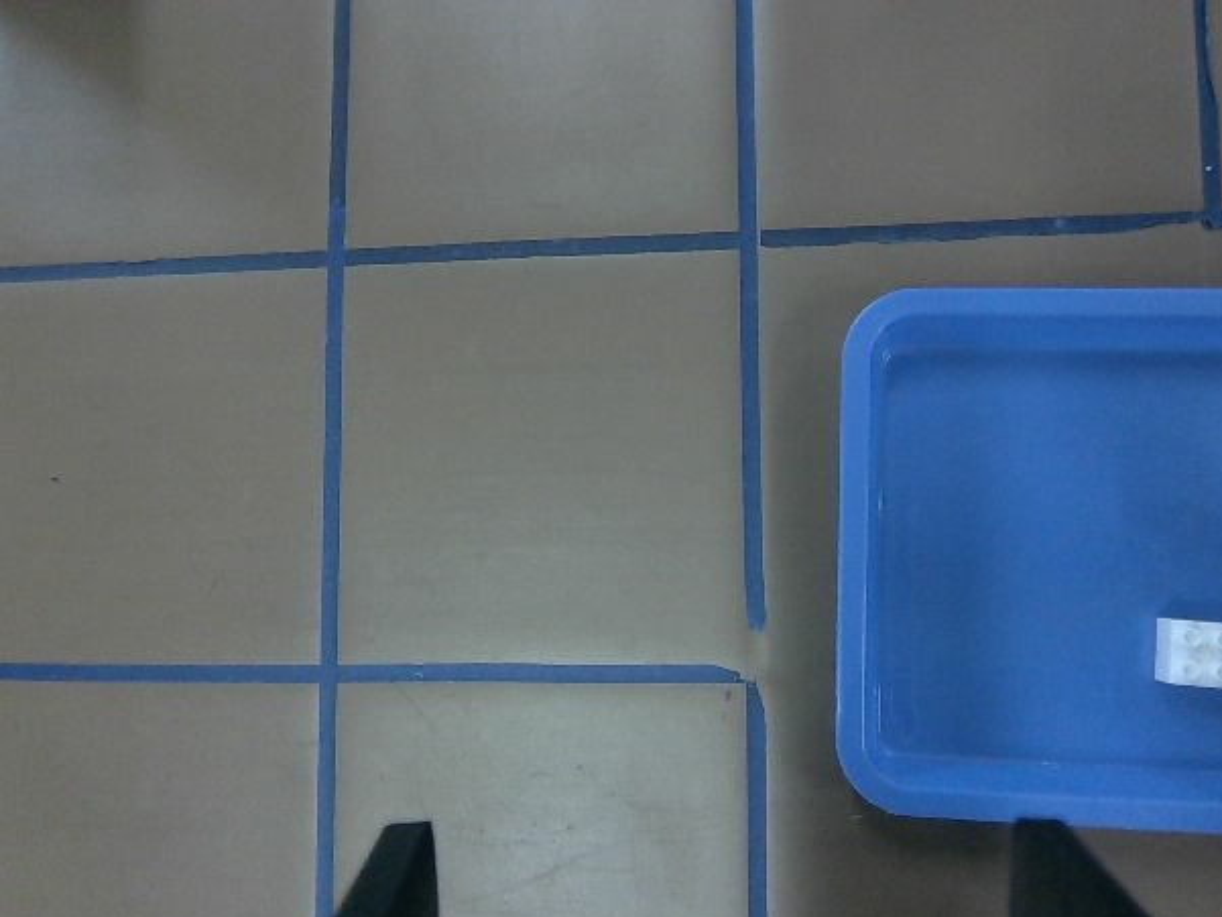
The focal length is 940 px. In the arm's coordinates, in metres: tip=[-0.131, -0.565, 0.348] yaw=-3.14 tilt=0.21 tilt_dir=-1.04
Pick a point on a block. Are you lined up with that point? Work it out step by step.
Block: pixel (1194, 649)
Spot straight below the gripper: (752, 647)
Gap right in the picture ≈ 0.219 m
Gap up in the picture ≈ 0.002 m
Picture right, in the arm's axes = (cos(yaw), sin(yaw)) = (cos(-3.14), sin(-3.14)) = (-1.000, -0.002)
Picture up, in the arm's axes = (-sin(yaw), cos(yaw)) = (0.002, -1.000)
Move = gap right × picture right + gap up × picture up = 0.219 × (-1.000, -0.002) + 0.002 × (0.002, -1.000) = (-0.219, -0.002) m
New position = tip + move = (-0.131, -0.565) + (-0.219, -0.002) = (-0.350, -0.567) m
Length of the move = √((-0.219)² + (-0.002)²) = 0.219 m
Lined up (within 0.02 m)? 0.219 ≥ 0.02, so no
